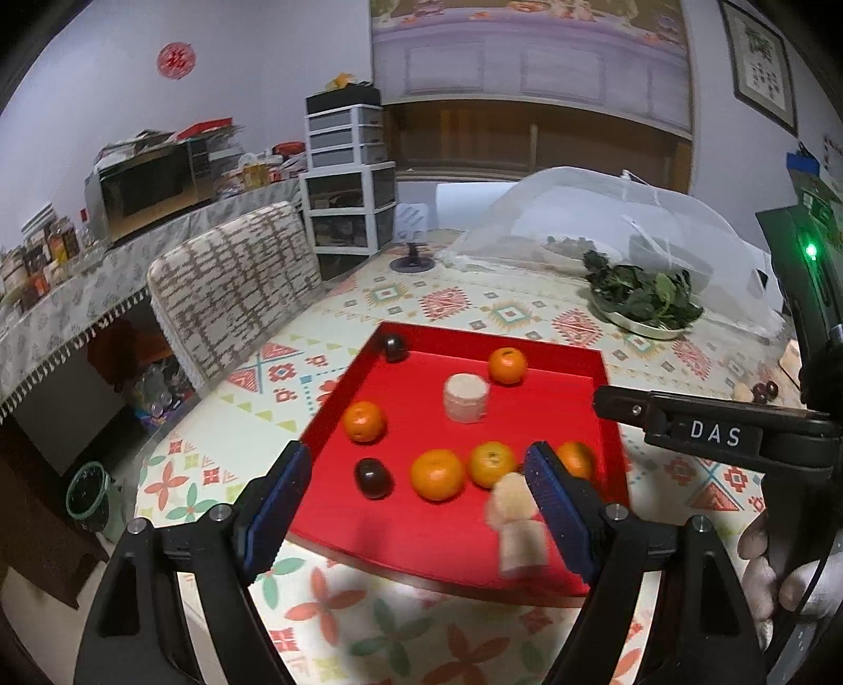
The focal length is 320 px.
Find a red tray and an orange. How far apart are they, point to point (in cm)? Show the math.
Red tray: at (443, 548), depth ≈ 18.1 cm
Orange: at (437, 474), depth ≈ 19.6 cm
Offset across the image ≈ 4.8 cm
Depth offset = 19.6 - 18.1 = 1.5 cm
Total distance = √(offset across the image² + depth offset²) = √(4.8² + 1.5²) = 5.0 cm
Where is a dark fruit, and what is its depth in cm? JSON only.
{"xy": [373, 479], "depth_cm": 20.2}
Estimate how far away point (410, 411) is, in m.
0.280
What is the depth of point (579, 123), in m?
1.069
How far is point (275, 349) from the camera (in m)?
0.370
